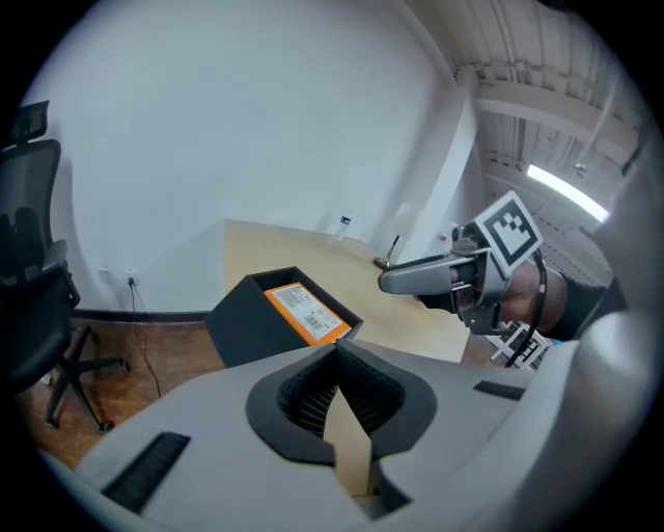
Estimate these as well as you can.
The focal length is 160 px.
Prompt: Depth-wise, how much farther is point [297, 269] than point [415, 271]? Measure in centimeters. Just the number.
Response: 19.1

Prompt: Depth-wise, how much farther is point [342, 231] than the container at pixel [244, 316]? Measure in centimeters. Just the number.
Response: 79.4

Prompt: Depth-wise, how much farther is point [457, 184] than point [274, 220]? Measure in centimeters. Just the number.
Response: 43.0

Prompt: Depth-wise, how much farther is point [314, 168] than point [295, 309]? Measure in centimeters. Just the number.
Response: 53.3

